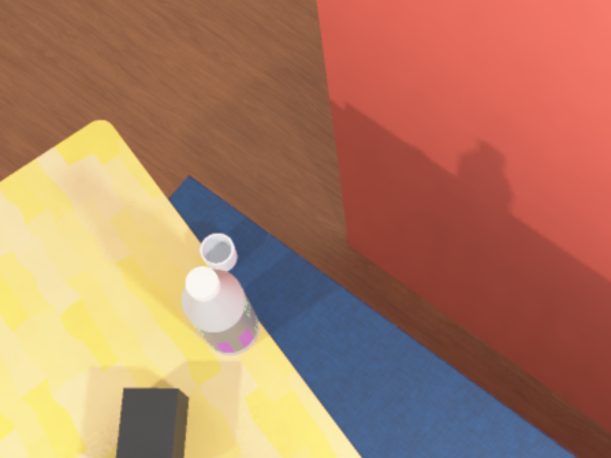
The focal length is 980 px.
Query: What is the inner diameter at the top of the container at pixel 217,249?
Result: about 3.3 cm
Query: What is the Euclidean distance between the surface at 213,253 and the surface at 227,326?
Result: about 16.9 cm
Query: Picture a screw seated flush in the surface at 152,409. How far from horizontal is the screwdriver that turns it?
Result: about 90 deg
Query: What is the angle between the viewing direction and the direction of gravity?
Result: about 20 deg
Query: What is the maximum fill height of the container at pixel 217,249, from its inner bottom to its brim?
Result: about 2.8 cm
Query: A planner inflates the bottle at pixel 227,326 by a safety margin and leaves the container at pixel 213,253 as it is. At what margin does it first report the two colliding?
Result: about 3.6 cm
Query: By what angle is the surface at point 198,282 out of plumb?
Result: about 90 deg
